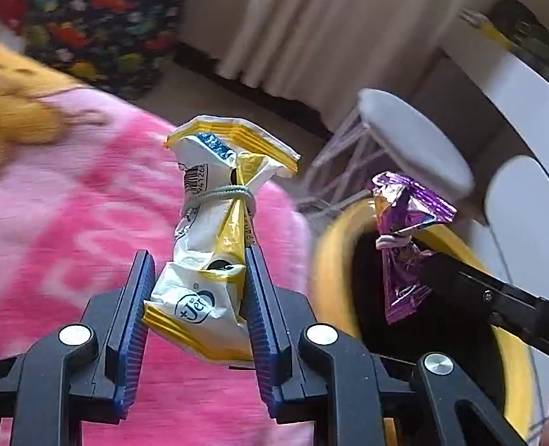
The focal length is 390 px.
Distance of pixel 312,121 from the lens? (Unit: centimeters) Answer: 149.0 cm
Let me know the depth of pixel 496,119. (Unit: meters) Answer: 1.352 m
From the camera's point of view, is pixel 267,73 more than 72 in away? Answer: no
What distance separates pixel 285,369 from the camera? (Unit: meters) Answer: 0.082 m
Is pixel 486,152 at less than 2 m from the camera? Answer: yes
